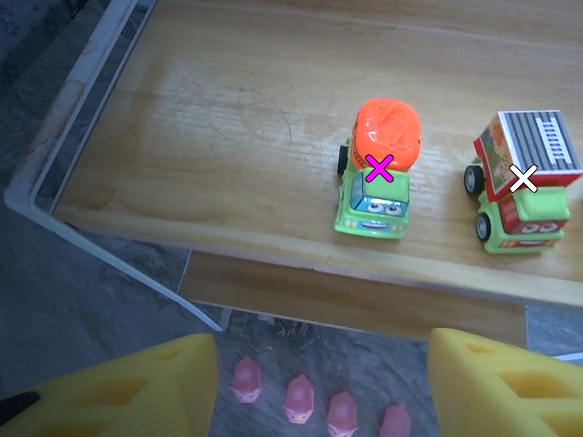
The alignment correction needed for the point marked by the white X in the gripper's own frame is 0.074 meters to the right and 0.020 meters up.
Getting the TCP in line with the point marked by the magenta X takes 0.022 meters to the right and 0.021 meters up.
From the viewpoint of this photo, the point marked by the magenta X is 0.146 meters away.
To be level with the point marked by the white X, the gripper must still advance 0.061 meters.
